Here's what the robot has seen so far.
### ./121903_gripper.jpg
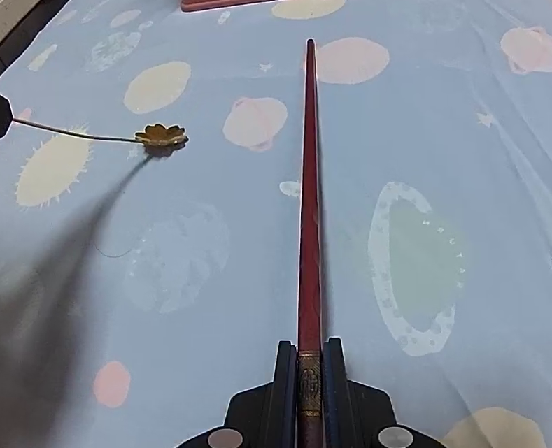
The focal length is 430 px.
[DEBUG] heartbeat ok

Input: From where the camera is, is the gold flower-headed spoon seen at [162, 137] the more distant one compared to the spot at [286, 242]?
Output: Yes.
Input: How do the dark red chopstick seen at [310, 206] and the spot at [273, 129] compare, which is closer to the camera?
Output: The dark red chopstick seen at [310, 206] is the nearer one.
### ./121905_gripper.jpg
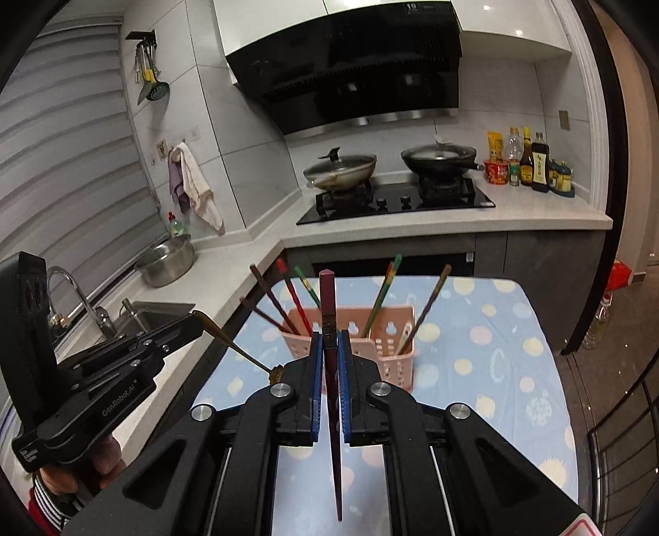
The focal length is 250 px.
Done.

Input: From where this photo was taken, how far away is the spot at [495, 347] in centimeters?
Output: About 39.0 centimeters from the camera.
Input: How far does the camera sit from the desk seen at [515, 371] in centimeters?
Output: I'd estimate 33.5 centimeters.
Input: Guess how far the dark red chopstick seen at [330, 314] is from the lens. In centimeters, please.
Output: Close to 11.1 centimeters.
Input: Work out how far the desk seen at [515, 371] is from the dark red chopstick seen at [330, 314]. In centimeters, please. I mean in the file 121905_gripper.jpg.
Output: About 41.7 centimeters.
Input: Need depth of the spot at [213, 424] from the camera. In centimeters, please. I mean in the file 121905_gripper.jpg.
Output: The camera is 6.2 centimeters from the spot at [213, 424].
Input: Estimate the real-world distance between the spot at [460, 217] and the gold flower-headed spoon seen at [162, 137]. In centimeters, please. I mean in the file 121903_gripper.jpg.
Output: Roughly 15.6 centimeters.
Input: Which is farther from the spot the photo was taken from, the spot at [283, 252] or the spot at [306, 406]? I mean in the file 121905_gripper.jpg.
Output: Probably the spot at [283, 252].
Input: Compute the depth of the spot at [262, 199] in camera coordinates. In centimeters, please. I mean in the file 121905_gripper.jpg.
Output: 105.9 centimeters, roughly.
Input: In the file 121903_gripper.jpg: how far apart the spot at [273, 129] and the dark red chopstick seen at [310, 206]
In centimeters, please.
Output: It's about 6.4 centimeters.
